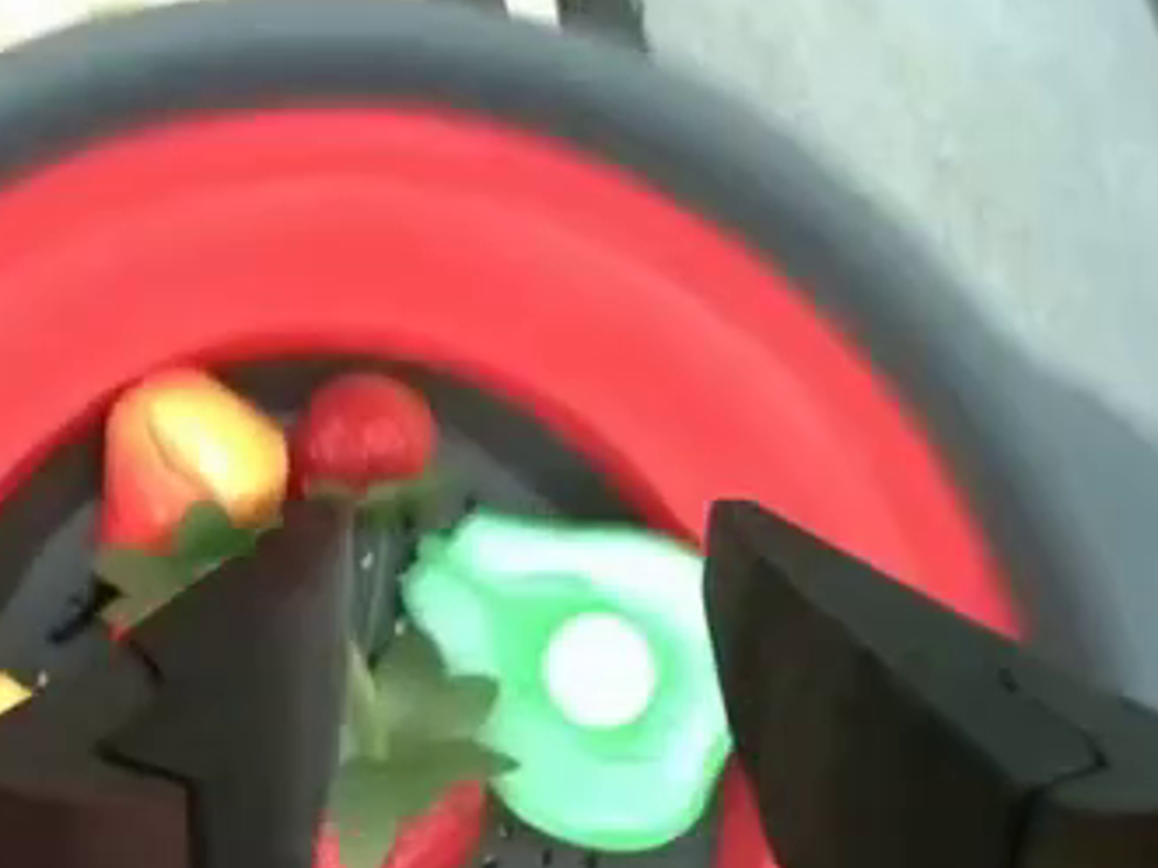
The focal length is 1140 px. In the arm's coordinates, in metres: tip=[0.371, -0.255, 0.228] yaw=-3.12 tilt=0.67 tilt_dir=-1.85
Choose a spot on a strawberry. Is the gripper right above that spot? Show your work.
Strawberry: at (362, 432)
Going straight down, the gripper lands at: (369, 596)
Offset right in the picture ≈ -0.002 m
Offset up in the picture ≈ 0.027 m
Picture right, in the arm's axes = (cos(yaw), sin(yaw)) = (cos(-3.12), sin(-3.12)) = (-1.000, -0.022)
Picture up, in the arm's axes = (-sin(yaw), cos(yaw)) = (0.022, -1.000)
Move = offset right · picture right + offset up · picture up = -0.002 · (-1.000, -0.022) + 0.027 · (0.022, -1.000) = (0.003, -0.027) m
Target = tip + move = (0.371, -0.255) + (0.003, -0.027) = (0.374, -0.282) m
Length of the move = √(0.003² + (-0.027)²) = 0.027 m
Lined up (within 0.02 m)? 0.027 ≥ 0.02, so no
